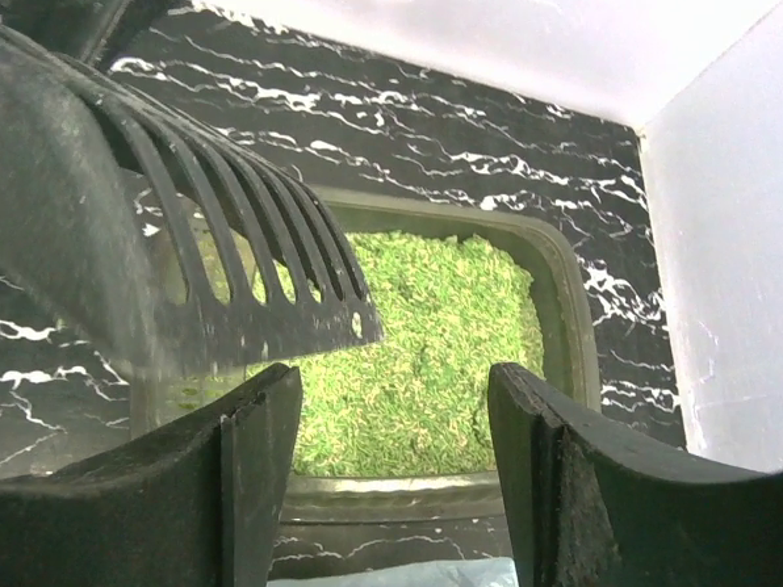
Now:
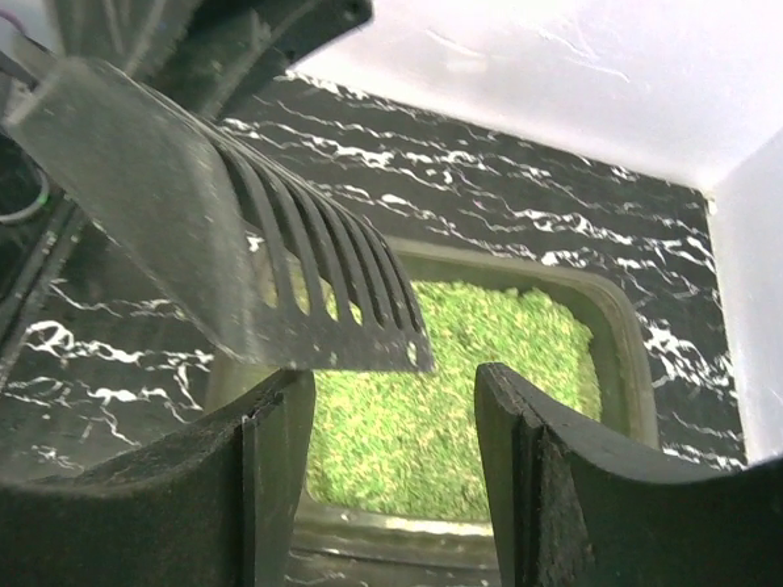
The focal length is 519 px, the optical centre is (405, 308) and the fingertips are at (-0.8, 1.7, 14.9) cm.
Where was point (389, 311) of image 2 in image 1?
[328, 282]
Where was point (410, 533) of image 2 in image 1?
[361, 494]
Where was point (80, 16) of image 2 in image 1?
out of view
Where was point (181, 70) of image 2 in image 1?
out of view
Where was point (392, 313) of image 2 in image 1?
[331, 283]
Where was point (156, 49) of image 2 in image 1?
out of view
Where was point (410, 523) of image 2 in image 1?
[361, 484]
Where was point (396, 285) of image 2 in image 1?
[333, 250]
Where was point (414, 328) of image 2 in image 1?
[357, 296]
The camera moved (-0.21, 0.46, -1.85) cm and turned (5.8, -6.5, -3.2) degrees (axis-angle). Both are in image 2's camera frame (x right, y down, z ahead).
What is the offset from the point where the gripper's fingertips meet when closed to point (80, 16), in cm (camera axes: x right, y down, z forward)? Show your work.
Same point in image 1: out of view, so can't triangulate
Depth ≈ 17.7 cm
Right of the camera ≈ -11.3 cm
Down from the camera ≈ -10.1 cm
Offset = (right, down, depth) − fingertips = (-11.3, -10.1, 17.7) − (-0.8, 1.7, 14.9) = (-10.5, -11.8, 2.8) cm
Between the fingers? no
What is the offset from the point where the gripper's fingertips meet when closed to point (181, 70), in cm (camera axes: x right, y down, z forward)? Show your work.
Same point in image 1: out of view, so can't triangulate
Depth ≈ 20.1 cm
Right of the camera = (x − centre x) × depth ÷ focal length = (181 − 405) × 20.1 ÷ 519 = -8.7 cm
Down from the camera = (y − centre y) × depth ÷ focal length = (70 − 308) × 20.1 ÷ 519 = -9.2 cm
Offset = (right, down, depth) − fingertips = (-8.7, -9.2, 20.1) − (-0.8, 1.7, 14.9) = (-7.9, -10.9, 5.2) cm
Between the fingers? no
